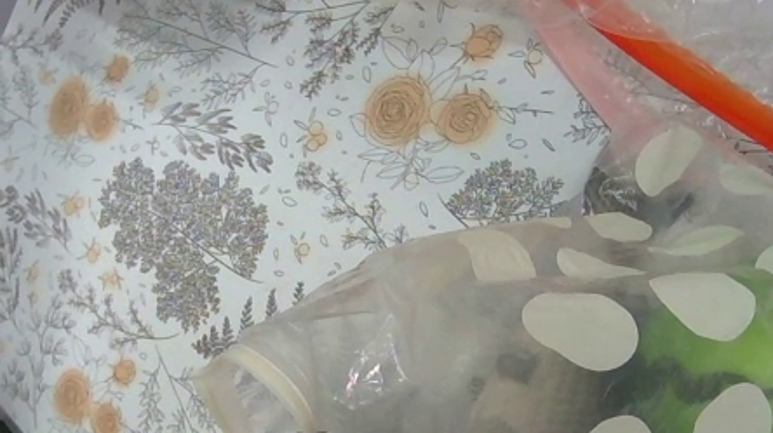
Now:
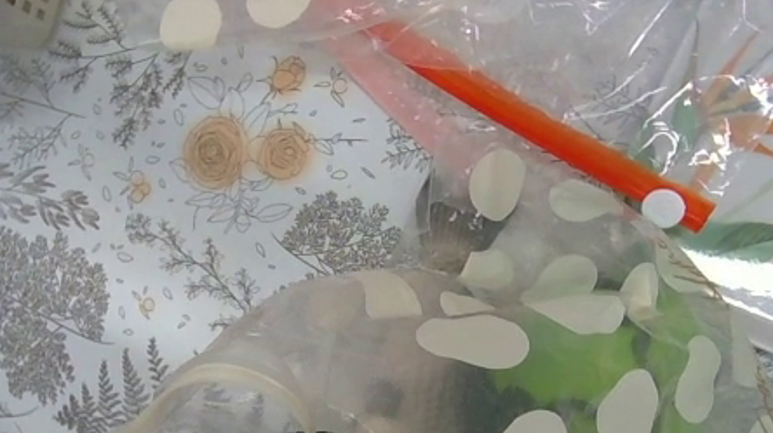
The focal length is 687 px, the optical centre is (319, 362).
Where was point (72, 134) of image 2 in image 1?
[262, 82]
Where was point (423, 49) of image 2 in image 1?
[631, 22]
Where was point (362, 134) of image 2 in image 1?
[549, 106]
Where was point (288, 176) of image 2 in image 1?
[465, 140]
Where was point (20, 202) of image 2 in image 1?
[201, 140]
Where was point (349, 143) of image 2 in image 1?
[533, 114]
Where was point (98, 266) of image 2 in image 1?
[262, 208]
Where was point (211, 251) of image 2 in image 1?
[374, 205]
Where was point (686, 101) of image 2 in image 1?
out of view
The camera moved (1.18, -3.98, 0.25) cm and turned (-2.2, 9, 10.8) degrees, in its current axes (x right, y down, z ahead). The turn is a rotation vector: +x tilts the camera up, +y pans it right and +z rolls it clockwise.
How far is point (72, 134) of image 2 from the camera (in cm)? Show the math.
Match in image 1: (262, 82)
Lens distortion: small
With the camera's turn undone = (262, 82) rotated by (2.2, -9, -10.8) degrees = (92, 68)
Disparity in y = 68 - 134 = -66 px
Pixels from centre = 68 - 362 = -294 px
Depth = (focal length × move down - pixels from centre × move ahead) / disparity = (687 × (-3.98) - (-294) × 0.25) / (-66) = (-2734.26 - (-73.5)) / (-66) = -2660.76 / (-66) = 40.3 cm
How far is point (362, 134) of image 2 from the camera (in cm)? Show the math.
Match in image 1: (549, 106)
Lens distortion: small
With the camera's turn undone = (549, 106) rotated by (2.2, -9, -10.8) degrees = (385, 57)
Disparity in y = 57 - 134 = -77 px
Pixels from centre = 57 - 362 = -305 px
Depth = (focal length × move down - pixels from centre × move ahead) / disparity = (687 × (-3.98) - (-305) × 0.25) / (-77) = (-2734.26 - (-76.25)) / (-77) = -2658.01 / (-77) = 34.5 cm
